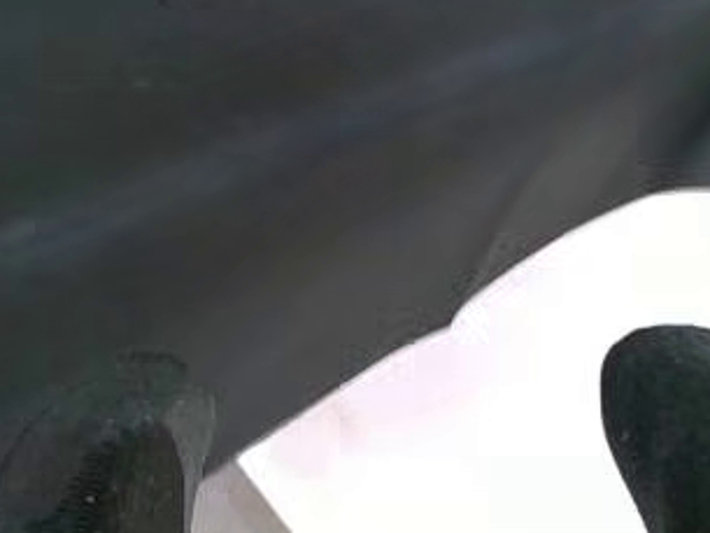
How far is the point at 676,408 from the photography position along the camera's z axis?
86 millimetres

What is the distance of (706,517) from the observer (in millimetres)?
79

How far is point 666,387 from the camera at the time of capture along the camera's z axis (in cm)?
8.8

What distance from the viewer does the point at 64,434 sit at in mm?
78

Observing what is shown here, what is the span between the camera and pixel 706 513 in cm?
7.9

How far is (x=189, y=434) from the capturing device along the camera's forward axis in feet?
0.302
